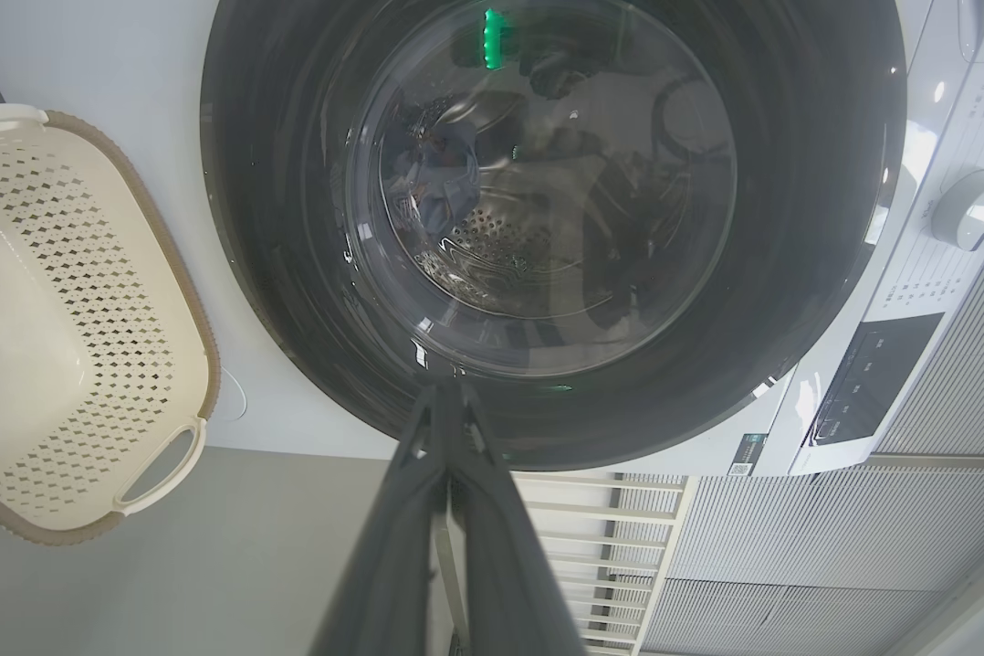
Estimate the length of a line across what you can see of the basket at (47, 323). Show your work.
Real span ≈ 30.0 cm
Edges: (47, 112), (47, 543)
Apparent span = 543 - 112 = 431 px
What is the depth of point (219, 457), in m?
0.631
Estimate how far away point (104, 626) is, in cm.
44.8
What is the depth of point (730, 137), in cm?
29.3
